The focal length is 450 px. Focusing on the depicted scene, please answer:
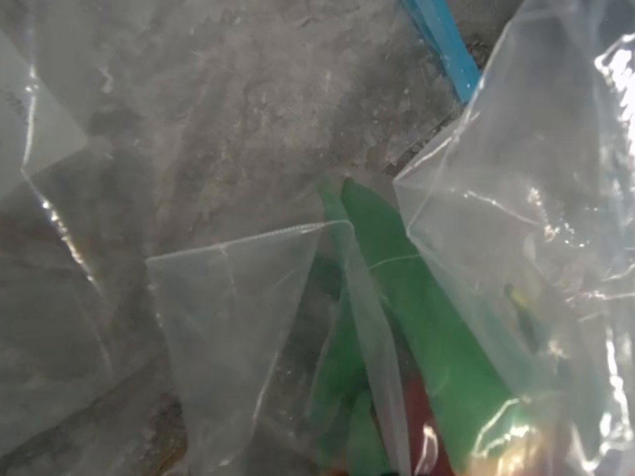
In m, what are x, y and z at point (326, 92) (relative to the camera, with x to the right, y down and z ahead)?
(0.005, -0.053, 0.178)

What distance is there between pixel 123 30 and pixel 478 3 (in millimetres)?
142

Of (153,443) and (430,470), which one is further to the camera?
(153,443)

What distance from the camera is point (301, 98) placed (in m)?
0.18

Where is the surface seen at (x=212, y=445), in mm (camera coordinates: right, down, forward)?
(-34, 66, 161)

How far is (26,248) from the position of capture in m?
0.16

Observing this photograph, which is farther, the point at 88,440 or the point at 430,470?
the point at 88,440

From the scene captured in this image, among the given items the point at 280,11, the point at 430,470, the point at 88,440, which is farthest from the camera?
the point at 280,11

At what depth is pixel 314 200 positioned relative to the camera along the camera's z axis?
0.569 ft

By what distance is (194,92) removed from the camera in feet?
0.56

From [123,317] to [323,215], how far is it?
0.07 m

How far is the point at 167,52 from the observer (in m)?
0.17

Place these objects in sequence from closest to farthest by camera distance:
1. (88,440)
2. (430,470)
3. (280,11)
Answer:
(430,470)
(88,440)
(280,11)

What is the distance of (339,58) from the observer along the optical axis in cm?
18.0

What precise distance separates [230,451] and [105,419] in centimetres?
3.9

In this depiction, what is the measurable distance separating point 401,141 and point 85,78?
109 millimetres

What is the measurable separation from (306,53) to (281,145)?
36 mm

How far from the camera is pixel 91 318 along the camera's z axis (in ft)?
0.52

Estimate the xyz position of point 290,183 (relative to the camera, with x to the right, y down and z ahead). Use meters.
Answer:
(-0.008, -0.019, 0.173)

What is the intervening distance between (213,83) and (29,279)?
0.268 feet

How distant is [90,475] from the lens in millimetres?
155

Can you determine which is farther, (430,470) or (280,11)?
(280,11)

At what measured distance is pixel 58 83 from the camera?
163 mm
